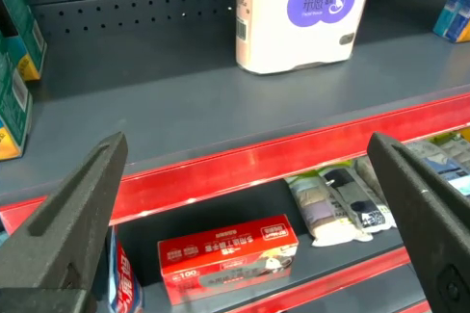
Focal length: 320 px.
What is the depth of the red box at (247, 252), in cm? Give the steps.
Physical size ~ 23.7 cm
Opposite edges: (161, 274), (297, 240)
Size in the image = sqrt((297 - 161)**2 + (274 - 240)**2) = 140 px
Depth = focal length * physical size / size in the image = 320 * 23.7 / 140 = 54.2 cm
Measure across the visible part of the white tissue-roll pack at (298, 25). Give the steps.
Physical size ~ 14.7 cm
Opposite edges: (236, 25), (357, 25)
Size in the image = 357 - 236 = 121 px
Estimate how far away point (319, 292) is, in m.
0.645
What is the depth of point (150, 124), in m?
0.315
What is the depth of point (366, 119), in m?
0.324
